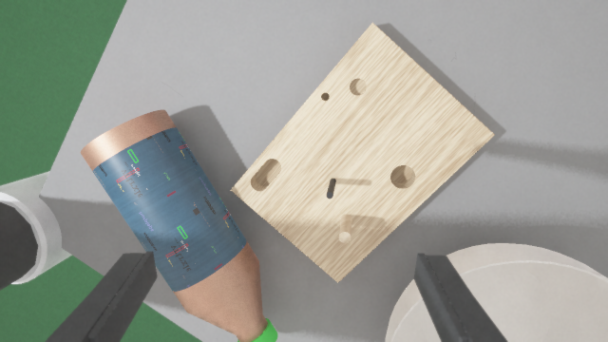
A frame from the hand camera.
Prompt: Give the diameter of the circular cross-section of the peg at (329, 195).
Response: 5 millimetres

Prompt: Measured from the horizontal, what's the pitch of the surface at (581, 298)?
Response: 49°

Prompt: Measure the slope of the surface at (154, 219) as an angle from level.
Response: 6°

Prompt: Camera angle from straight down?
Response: 16°

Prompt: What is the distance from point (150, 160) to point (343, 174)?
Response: 135 millimetres

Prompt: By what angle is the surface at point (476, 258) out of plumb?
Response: 3°

